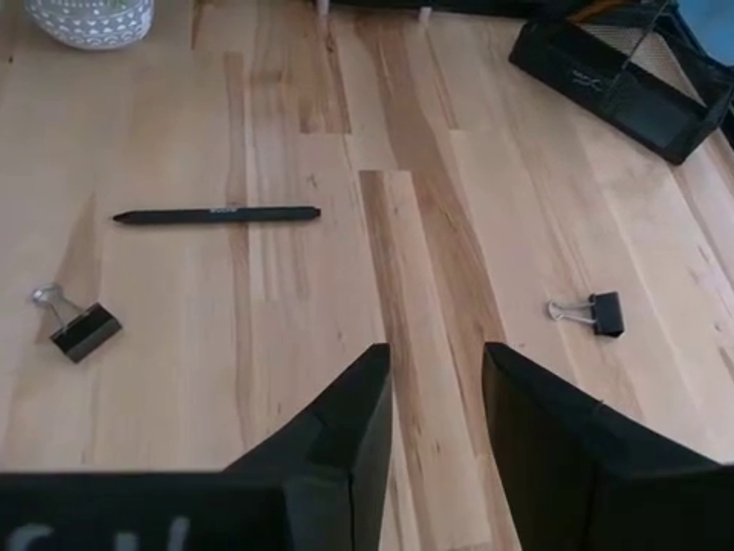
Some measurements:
**Question:** How far do you reckon point x=630, y=98 is from point x=643, y=374 in metres? Tell me briefly.
**Answer:** Around 0.302 m.

**Question:** How far do you reckon point x=575, y=256 is from point x=150, y=365 in metres? Tell me briefly.
**Answer:** Around 0.322 m.

**Question:** How far do you reckon point x=6, y=164 is from point x=219, y=136 in metres? Tell me briefly.
**Answer:** Around 0.143 m.

